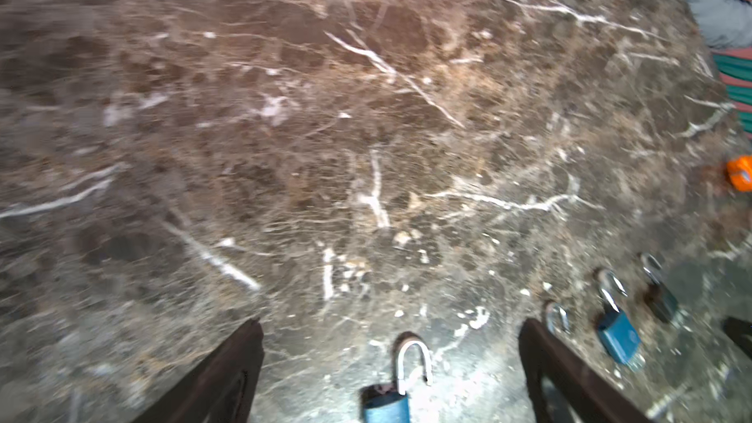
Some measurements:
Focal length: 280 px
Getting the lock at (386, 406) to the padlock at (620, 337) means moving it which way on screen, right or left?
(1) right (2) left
(1) right

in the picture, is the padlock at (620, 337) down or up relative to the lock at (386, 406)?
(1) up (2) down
(1) up

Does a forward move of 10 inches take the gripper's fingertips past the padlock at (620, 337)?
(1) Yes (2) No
(1) Yes

